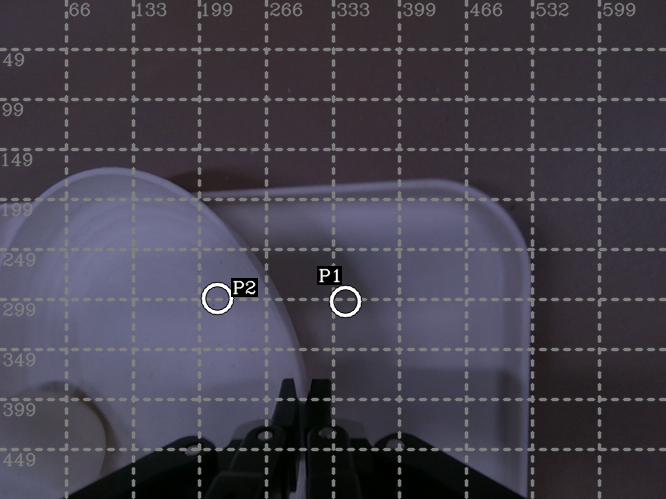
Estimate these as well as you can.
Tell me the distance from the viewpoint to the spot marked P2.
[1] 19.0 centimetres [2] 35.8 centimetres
[1]
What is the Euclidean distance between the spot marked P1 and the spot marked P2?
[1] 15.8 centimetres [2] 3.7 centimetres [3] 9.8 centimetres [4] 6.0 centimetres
[4]
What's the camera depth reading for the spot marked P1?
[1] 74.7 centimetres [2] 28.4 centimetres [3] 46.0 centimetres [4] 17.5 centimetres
[4]
